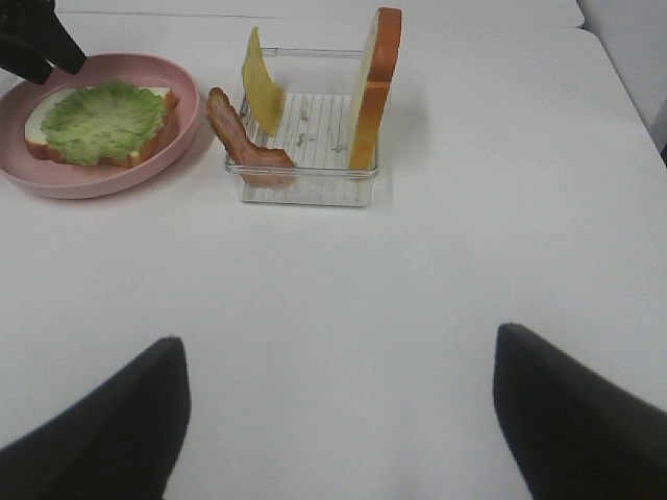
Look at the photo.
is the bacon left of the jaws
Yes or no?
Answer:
Yes.
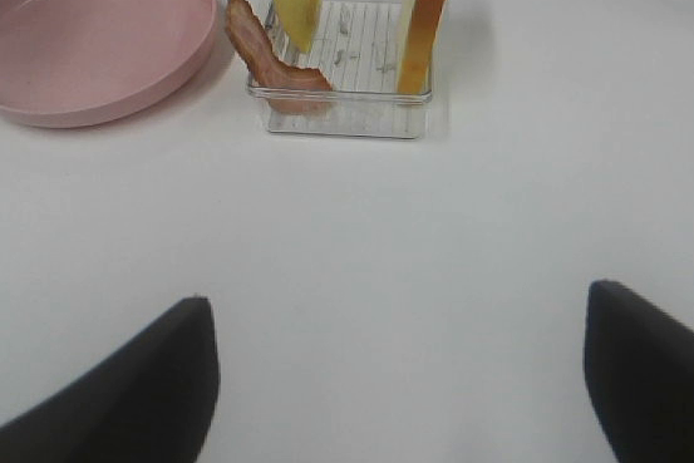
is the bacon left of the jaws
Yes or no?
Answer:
Yes.
